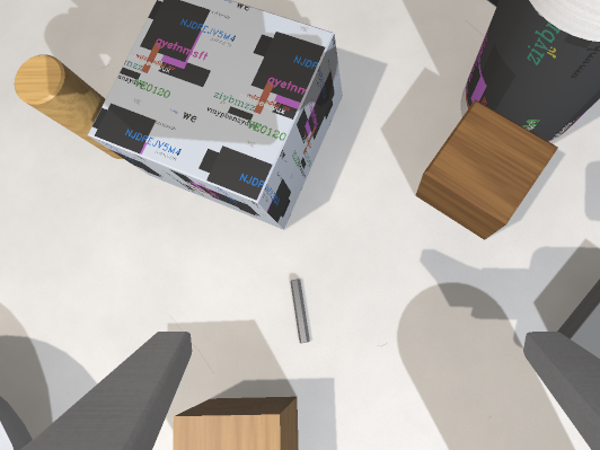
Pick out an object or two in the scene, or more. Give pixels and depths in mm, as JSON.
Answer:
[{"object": "cylinder", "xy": [60, 96], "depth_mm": 225}, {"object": "bottle", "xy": [570, 37], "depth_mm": 158}, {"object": "box", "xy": [223, 102], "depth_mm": 222}]

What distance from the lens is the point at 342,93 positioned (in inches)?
11.21

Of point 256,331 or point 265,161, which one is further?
point 256,331

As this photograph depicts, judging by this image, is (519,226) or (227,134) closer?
(227,134)

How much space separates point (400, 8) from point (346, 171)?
0.365 feet

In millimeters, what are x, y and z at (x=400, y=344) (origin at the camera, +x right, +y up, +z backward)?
(55, -65, -250)

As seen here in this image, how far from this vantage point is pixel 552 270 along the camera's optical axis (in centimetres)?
24.6

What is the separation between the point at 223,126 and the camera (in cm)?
22.0

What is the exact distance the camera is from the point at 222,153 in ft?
0.712

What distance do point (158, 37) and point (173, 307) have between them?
14.6 centimetres

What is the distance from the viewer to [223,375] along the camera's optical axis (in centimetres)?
26.1

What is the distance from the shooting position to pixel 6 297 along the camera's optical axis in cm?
29.1

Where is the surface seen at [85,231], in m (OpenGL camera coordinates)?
(-0.132, -0.004, -0.292)

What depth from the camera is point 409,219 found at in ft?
0.863

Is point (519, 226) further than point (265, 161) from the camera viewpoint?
Yes

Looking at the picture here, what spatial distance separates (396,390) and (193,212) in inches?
6.13

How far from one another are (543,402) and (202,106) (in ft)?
0.745

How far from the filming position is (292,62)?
22.1 cm
